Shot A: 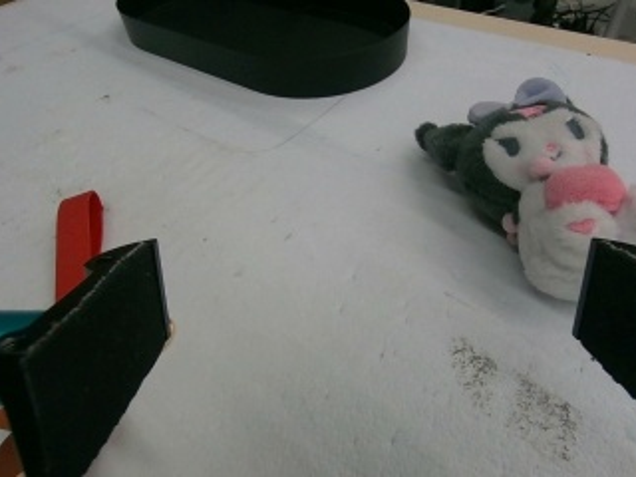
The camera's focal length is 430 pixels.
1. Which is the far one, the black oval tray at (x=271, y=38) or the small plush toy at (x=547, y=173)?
The black oval tray.
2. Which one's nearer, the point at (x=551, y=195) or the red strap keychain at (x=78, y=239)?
The point at (x=551, y=195).
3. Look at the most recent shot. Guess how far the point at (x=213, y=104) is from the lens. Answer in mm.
323 mm.
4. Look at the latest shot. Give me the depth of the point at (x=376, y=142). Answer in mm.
277 mm.
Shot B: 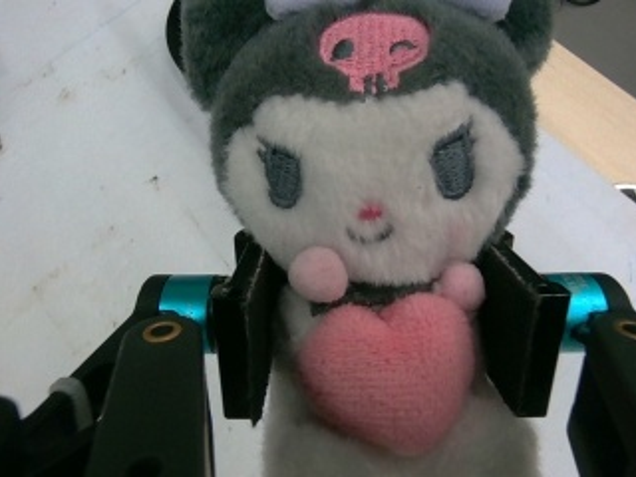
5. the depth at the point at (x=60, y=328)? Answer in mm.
308 mm.
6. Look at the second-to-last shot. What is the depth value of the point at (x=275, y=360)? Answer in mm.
180 mm.
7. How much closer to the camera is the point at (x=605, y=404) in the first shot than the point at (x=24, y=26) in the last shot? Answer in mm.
252 mm.
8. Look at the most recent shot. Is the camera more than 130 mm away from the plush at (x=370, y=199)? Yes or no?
No.
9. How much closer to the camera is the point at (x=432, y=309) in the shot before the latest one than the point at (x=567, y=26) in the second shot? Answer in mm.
888 mm.
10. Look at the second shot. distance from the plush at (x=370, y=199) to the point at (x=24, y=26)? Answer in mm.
484 mm.
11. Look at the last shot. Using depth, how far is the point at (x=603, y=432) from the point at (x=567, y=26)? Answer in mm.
1302 mm.
